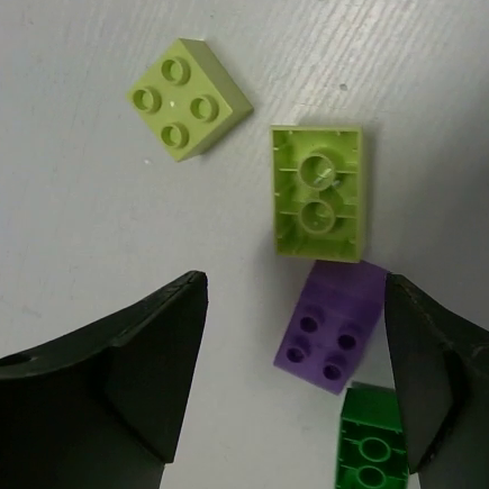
Operator question: is the purple brick to the gripper's left in this view?
no
fingertips—the green lego at (187, 98) distance? [centimeters] Digits only.
7.5
